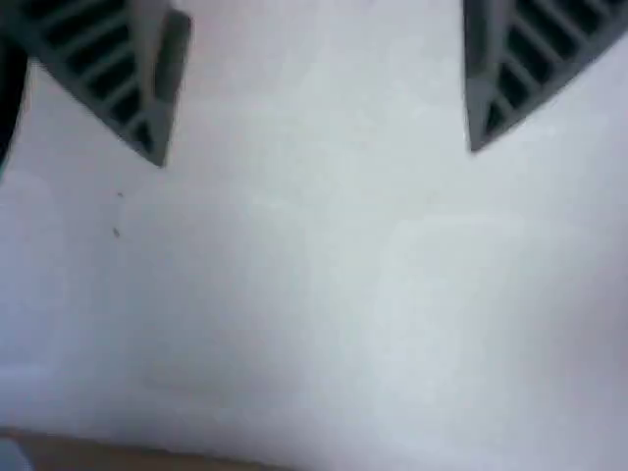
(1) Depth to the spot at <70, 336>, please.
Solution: about 17.4 cm
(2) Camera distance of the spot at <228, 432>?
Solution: about 18.2 cm
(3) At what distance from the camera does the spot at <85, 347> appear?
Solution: about 17.5 cm
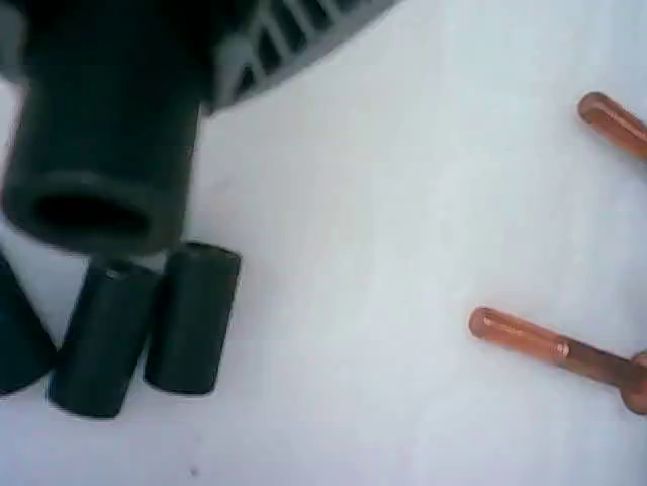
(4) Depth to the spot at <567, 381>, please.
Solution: about 20.9 cm
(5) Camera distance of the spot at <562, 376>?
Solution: about 20.9 cm
